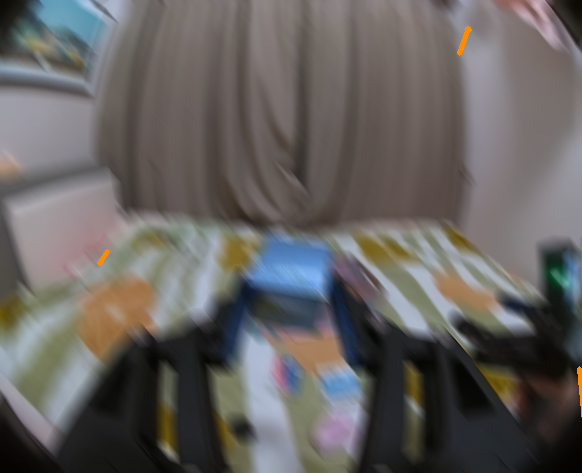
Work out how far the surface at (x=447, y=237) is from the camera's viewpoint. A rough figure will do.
Maybe 106 cm.
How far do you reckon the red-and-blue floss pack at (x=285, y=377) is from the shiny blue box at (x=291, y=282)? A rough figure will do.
Just about 38 cm.
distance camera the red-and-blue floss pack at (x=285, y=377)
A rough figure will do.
Roughly 36 cm.
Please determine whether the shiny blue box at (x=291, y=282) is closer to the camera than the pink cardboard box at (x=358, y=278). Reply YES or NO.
YES
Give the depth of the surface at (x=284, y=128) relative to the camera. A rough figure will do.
It's about 94 cm away.
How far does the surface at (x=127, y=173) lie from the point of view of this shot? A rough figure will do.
About 101 cm from the camera.
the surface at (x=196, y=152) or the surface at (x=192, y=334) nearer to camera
The surface at (x=192, y=334) sits closer.
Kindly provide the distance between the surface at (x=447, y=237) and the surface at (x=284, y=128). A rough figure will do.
Looks like 106 cm.
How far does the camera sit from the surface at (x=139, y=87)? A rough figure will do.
Estimated at 87 cm.
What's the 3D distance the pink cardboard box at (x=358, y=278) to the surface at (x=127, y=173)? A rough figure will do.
That's roughly 127 cm.
